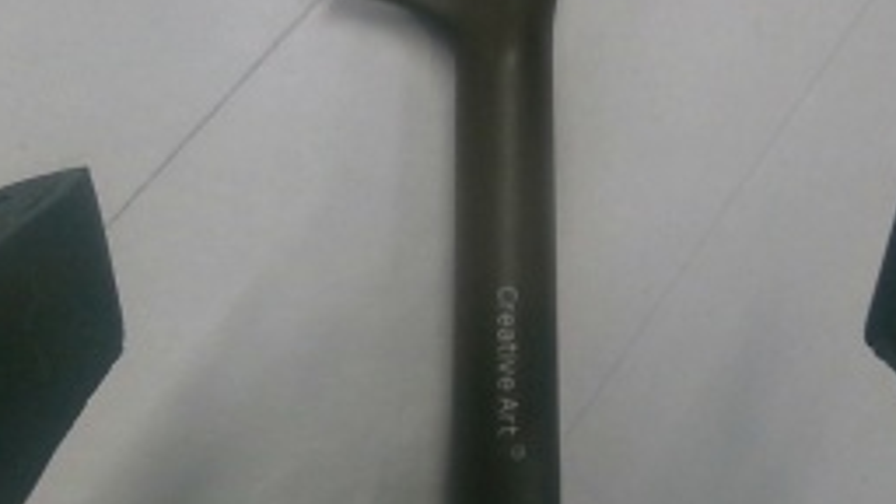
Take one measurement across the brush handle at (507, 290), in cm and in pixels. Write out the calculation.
True size ~ 1.7 cm
Edges: (456, 290), (554, 290)
Apparent size = 554 - 456 = 98 px
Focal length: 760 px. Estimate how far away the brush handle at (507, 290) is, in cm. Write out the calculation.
Depth = focal length * true size / apparent size = 760 * 1.7 / 98 = 13.2 cm
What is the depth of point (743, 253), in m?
0.159
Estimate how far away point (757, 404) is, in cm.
15.5
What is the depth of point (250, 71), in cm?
14.9
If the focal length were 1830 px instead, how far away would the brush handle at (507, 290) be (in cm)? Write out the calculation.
Depth = focal length * true size / apparent size = 1830 * 1.7 / 98 = 31.7 cm
